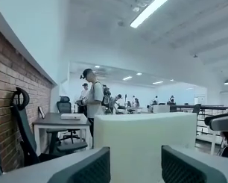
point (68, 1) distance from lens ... 1849 mm
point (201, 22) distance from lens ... 2233 mm
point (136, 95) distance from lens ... 5052 mm
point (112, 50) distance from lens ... 3288 mm
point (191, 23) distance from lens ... 2388 mm
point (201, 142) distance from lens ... 2383 mm
